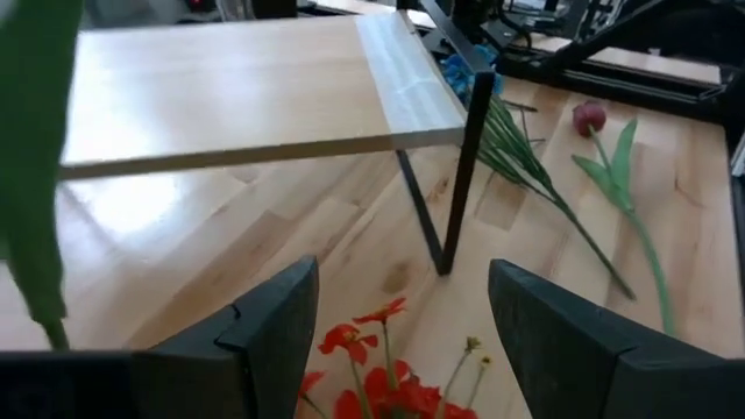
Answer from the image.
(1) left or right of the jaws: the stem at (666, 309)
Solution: It's right for the stem at (666, 309).
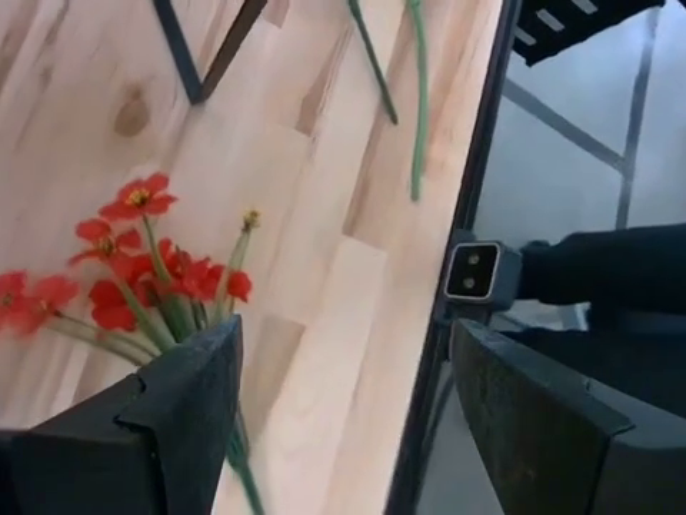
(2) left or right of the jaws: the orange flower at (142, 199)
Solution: It's left for the orange flower at (142, 199).
